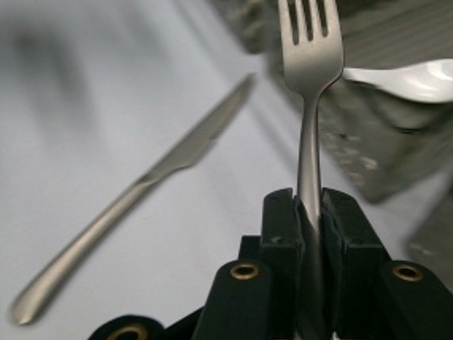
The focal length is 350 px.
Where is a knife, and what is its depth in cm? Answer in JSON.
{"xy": [188, 151], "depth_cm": 24.9}
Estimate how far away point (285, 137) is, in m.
0.25
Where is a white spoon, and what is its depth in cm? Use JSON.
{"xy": [439, 81], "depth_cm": 24.8}
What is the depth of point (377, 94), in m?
0.27
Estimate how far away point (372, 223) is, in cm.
21.7
